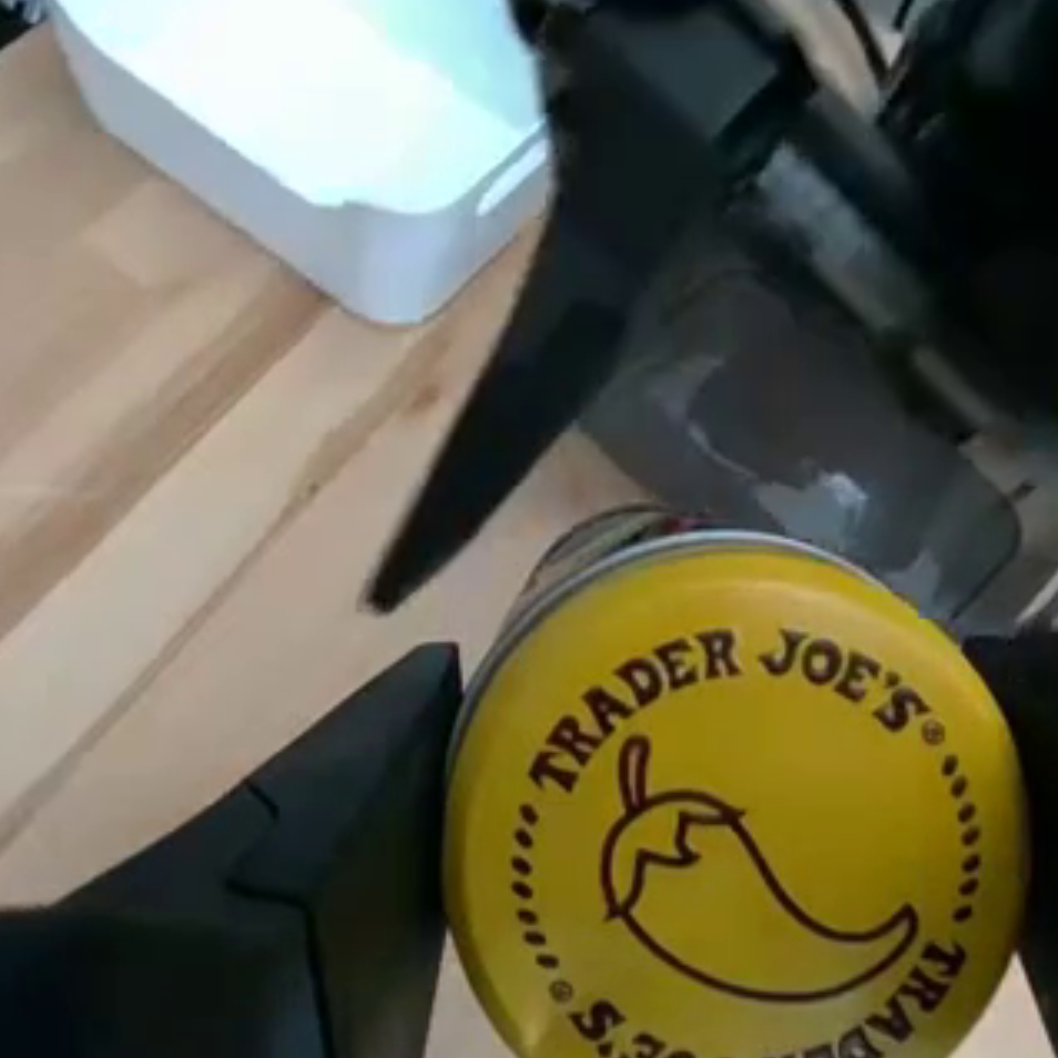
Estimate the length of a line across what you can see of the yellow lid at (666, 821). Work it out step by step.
Actual span: about 4.4 cm
Edge pixels: (449, 824), (1022, 817)
Apparent span = sqrt((1022 - 449)^2 + (824 - 817)^2) = 573 px
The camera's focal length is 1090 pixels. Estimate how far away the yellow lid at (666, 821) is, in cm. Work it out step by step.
Depth = focal length * actual span / apparent span = 1090 * 4.4 / 573 = 8.4 cm
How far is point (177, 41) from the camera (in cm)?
46.0
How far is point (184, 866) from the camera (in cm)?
6.4
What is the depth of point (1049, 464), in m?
0.151
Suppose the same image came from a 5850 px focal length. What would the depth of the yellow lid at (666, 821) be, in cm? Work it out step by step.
Depth = focal length * actual span / apparent span = 5850 * 4.4 / 573 = 44.9 cm
